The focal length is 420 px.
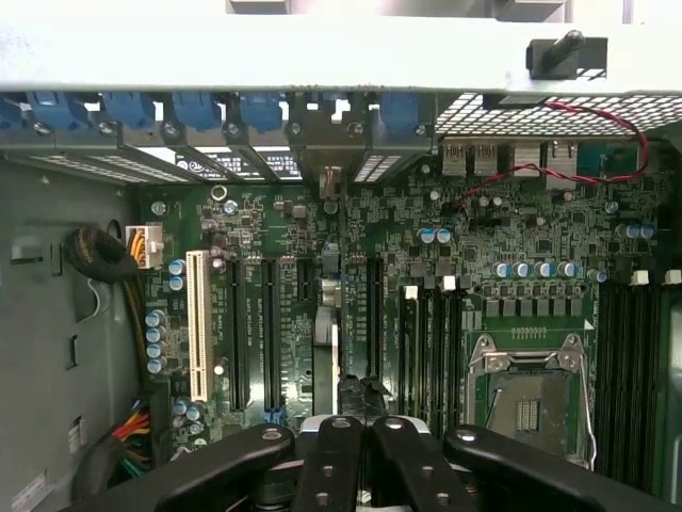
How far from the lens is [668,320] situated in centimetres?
25.9

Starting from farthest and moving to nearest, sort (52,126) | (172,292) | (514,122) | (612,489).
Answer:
(172,292) > (514,122) > (52,126) > (612,489)

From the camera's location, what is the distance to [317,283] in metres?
0.249

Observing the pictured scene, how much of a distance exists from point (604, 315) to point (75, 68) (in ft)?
0.935

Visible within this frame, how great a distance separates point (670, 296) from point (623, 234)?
4.8 centimetres

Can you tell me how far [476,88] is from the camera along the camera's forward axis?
97 mm

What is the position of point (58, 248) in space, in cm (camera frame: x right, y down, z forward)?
(-12.2, -0.6, 18.0)

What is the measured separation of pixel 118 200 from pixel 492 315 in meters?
0.225

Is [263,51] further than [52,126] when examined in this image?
No

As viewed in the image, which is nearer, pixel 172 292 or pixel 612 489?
pixel 612 489

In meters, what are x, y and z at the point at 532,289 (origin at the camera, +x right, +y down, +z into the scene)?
(0.117, 0.017, 0.254)

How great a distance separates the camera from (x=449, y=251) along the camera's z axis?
25.0 centimetres

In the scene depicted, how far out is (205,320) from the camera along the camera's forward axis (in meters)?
0.240

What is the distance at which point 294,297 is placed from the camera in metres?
0.250

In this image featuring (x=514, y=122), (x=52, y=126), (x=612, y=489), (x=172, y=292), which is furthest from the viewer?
(x=172, y=292)

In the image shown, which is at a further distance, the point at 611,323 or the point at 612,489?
the point at 611,323

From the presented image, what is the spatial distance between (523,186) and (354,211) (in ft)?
0.336

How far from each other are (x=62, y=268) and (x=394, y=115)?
0.156 m

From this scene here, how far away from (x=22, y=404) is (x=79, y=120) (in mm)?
111

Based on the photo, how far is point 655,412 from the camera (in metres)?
0.262

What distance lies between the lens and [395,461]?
0.294 ft

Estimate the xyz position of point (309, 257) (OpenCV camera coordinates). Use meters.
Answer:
(-0.018, -0.002, 0.248)

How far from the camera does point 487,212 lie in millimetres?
249
